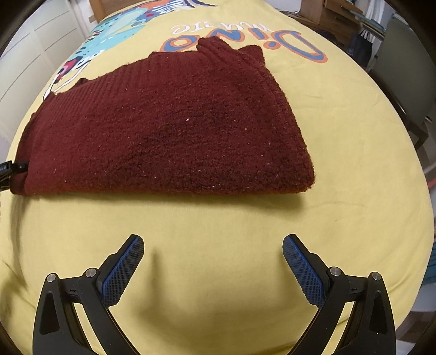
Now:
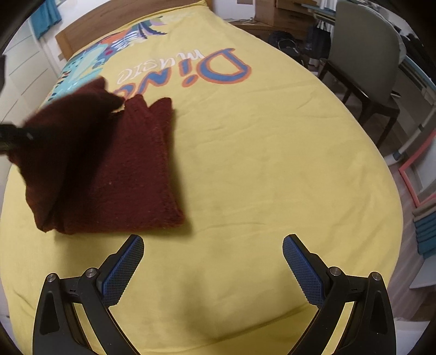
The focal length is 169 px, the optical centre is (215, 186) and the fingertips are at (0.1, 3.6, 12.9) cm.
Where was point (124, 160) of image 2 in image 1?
[211, 94]
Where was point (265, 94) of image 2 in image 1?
[346, 82]
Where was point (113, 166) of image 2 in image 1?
[193, 99]
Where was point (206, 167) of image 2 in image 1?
[314, 133]
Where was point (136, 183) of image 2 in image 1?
[235, 124]
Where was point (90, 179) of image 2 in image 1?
[146, 112]
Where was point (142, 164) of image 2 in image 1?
[243, 102]
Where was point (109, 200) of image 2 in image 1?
[184, 143]
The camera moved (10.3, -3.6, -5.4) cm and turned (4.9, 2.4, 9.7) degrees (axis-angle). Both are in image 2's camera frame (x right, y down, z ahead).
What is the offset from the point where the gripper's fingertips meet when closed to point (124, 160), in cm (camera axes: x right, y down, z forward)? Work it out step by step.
Match in image 1: (211, 94)
Lens distortion: too large to triangulate
Depth by eye ≈ 21.2 cm
Right of the camera ≈ -12.9 cm
Down from the camera ≈ -3.7 cm
From the fingertips = (right, down, depth) − fingertips = (-12.9, -3.7, 21.2) − (0.1, 3.6, 12.9) = (-13.0, -7.3, 8.3) cm
Would closing now pinch that exact spot? no
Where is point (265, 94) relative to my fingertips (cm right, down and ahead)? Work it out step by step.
Match in image 1: (346, 82)
Lens distortion: too large to triangulate
Depth by eye ≈ 27.2 cm
Right of the camera ≈ 9.3 cm
Down from the camera ≈ -17.3 cm
From the fingertips = (right, down, depth) − fingertips = (9.3, -17.3, 27.2) − (0.1, 3.6, 12.9) = (9.2, -20.9, 14.3) cm
Would closing now pinch that exact spot? no
